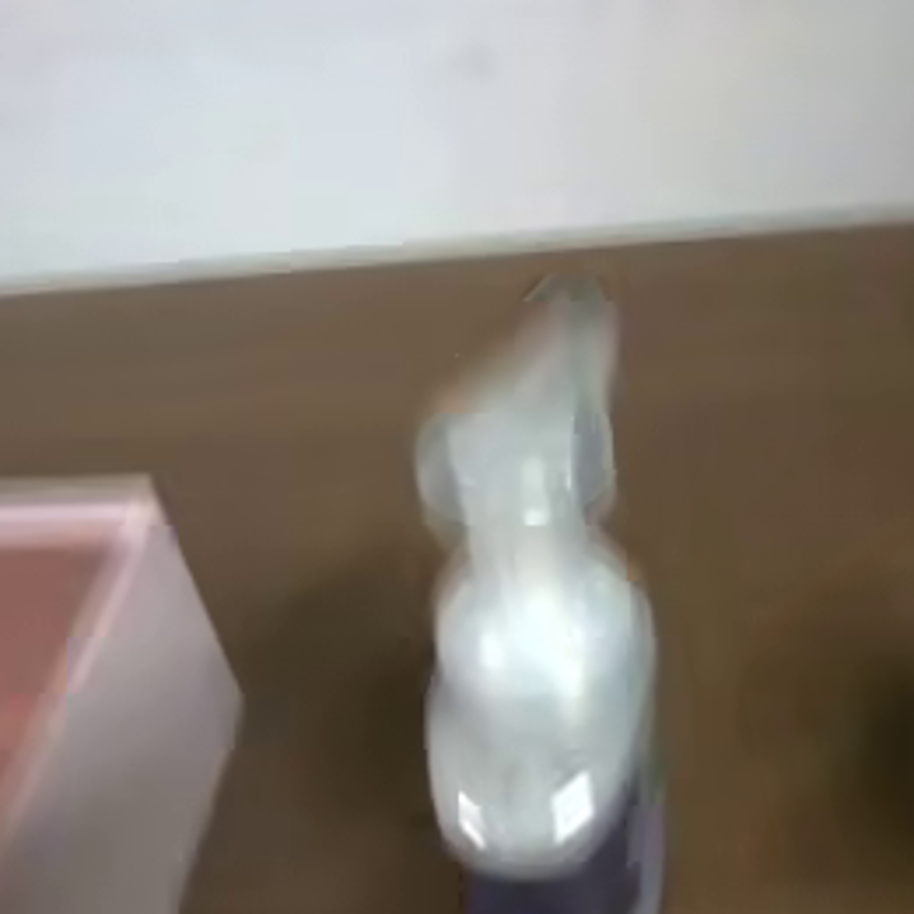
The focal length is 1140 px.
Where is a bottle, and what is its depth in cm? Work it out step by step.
Position in the image: (541, 695)
Edges: (437, 672), (654, 660)
Apparent span = sqrt((654 - 437)^2 + (672 - 660)^2) = 217 px
True span ≈ 4.3 cm
Distance = focal length * true span / apparent span = 1140 * 4.3 / 217 = 22.6 cm
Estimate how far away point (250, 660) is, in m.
0.40
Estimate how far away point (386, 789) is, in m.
0.36
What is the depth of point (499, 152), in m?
0.57
